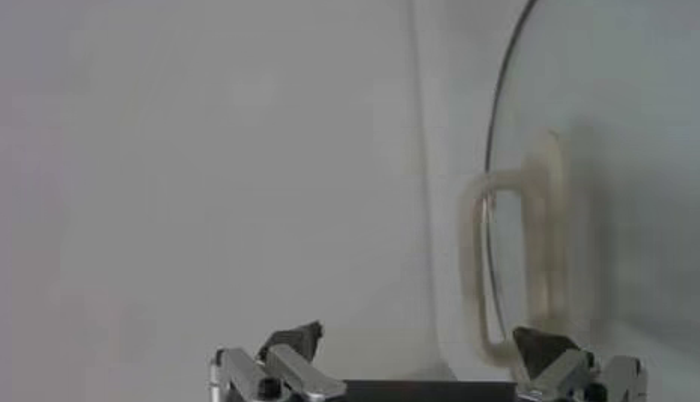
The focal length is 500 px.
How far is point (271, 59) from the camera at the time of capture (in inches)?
21.03

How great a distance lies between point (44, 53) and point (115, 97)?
0.243ft

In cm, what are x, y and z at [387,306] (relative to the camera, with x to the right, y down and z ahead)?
(4.4, 12.1, 56.7)

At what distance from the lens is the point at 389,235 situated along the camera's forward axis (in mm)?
560

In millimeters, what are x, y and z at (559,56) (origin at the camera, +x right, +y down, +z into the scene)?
(104, -72, 237)

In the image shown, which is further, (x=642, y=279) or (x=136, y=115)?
(x=136, y=115)

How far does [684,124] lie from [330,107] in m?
0.411

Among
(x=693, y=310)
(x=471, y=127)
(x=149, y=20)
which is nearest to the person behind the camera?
(x=693, y=310)

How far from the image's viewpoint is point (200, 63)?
1.739ft

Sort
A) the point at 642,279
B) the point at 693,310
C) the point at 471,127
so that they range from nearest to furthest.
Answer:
the point at 693,310 → the point at 642,279 → the point at 471,127

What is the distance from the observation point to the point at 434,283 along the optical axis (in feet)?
1.856

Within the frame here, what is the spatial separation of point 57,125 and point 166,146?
0.342 ft

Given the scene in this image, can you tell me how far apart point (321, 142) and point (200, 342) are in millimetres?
256

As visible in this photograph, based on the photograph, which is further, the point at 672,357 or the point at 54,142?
the point at 54,142

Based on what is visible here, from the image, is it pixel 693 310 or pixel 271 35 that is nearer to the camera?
pixel 693 310

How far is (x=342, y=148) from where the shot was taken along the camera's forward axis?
0.548 metres

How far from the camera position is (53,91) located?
52.3cm

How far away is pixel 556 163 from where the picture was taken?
193 mm

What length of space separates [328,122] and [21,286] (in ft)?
1.178

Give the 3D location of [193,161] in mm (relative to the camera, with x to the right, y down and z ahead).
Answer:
(-162, -41, 539)

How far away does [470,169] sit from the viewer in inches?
15.96

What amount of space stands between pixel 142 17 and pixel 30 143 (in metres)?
0.168

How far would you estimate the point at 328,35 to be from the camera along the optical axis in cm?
53.5
